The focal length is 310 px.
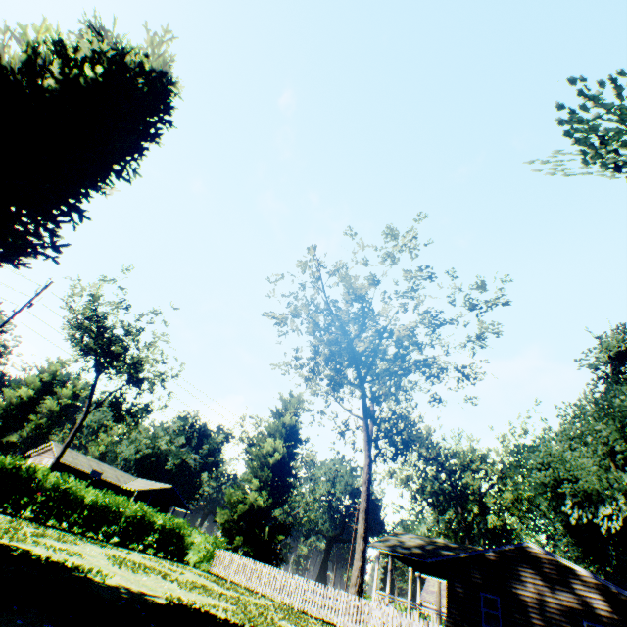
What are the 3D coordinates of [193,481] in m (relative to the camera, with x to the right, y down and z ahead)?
(-24.93, 34.90, 65.12)

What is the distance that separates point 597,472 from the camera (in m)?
23.9

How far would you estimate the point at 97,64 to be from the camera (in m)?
12.7

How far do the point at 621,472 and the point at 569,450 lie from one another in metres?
3.30

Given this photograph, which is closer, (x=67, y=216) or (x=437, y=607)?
(x=67, y=216)

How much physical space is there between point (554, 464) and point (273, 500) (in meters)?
23.4

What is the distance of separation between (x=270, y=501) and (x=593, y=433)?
2821 centimetres

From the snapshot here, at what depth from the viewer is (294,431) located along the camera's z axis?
31750 mm

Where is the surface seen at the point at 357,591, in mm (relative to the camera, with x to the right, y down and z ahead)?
(2288, 14576, 16453)

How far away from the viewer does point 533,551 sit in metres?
19.8

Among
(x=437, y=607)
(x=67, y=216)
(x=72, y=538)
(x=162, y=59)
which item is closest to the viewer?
(x=67, y=216)

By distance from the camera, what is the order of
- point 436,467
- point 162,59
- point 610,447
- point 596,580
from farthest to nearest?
point 436,467, point 610,447, point 596,580, point 162,59

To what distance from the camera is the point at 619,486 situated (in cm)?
2227

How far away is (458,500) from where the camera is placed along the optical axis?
39.8m

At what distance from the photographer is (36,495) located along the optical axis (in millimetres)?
16688

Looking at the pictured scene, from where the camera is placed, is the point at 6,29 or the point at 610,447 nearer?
the point at 6,29

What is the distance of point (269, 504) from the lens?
27203 mm

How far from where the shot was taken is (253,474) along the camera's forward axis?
3009 centimetres

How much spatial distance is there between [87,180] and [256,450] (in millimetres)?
27323

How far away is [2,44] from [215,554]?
1045 inches

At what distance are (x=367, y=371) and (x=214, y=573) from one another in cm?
1655

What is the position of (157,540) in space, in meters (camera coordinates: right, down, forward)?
(-10.13, 14.71, 20.33)

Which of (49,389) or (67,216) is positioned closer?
(67,216)
